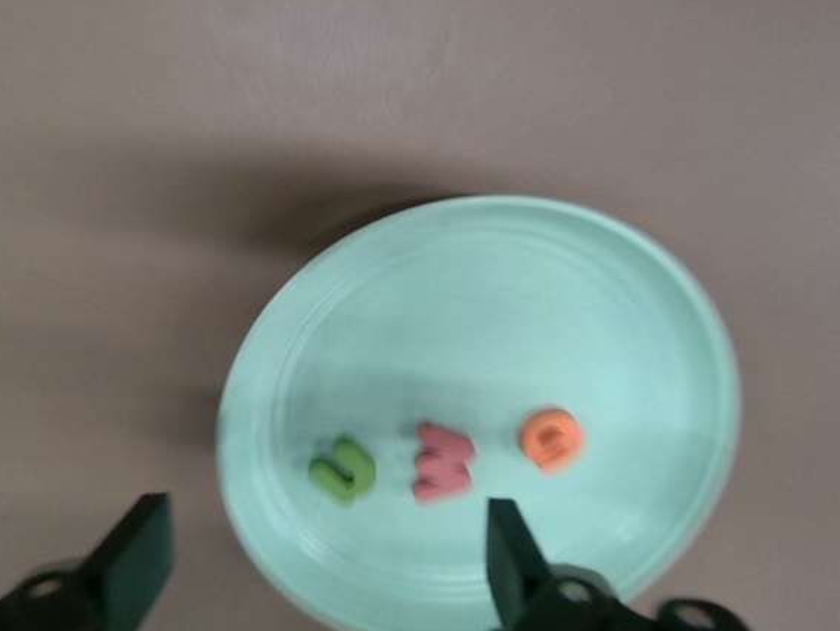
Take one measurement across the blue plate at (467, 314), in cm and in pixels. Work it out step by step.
Actual size: about 19.7 cm
Edge pixels: (225, 498), (727, 336)
Apparent size = sqrt((727 - 225)^2 + (498 - 336)^2) = 527 px
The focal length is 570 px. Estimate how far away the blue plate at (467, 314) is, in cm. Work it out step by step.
Distance = focal length * actual size / apparent size = 570 * 19.7 / 527 = 21.3 cm
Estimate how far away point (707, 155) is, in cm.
21.4
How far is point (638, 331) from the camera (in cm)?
22.9
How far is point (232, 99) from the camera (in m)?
0.201
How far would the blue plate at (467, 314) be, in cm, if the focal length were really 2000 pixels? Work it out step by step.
Distance = focal length * actual size / apparent size = 2000 * 19.7 / 527 = 74.8 cm
